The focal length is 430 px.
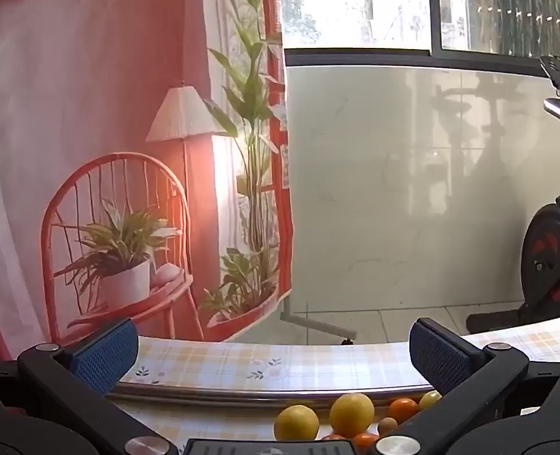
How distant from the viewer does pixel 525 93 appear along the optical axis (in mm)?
1432

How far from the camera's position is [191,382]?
62.0cm

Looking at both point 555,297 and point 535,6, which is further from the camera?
point 535,6

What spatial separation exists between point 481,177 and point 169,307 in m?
1.26

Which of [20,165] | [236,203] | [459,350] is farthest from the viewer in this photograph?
[236,203]

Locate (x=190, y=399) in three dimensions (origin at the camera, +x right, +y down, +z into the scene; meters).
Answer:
(-0.125, 0.243, 0.559)

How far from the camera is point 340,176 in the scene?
1567mm

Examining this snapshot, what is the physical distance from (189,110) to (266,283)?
63.6 centimetres

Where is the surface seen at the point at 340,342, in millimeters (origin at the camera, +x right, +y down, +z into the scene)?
(220, 418, 1498)

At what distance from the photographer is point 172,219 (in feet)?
3.25

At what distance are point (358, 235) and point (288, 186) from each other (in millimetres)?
380

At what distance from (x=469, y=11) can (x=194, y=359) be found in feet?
5.58

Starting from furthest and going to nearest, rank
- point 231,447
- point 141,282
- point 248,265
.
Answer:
point 248,265
point 141,282
point 231,447

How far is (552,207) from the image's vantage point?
1291 millimetres

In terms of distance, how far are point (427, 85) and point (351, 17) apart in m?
0.40

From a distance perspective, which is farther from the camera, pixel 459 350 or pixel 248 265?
pixel 248 265

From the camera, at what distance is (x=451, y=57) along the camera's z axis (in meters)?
1.48

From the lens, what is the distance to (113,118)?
799mm

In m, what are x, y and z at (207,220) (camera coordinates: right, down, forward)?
(-0.190, -0.017, 1.104)

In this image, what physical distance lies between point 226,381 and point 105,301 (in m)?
0.38

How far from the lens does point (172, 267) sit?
101.2cm

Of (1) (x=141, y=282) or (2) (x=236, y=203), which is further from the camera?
(2) (x=236, y=203)

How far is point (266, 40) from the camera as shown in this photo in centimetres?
120.5
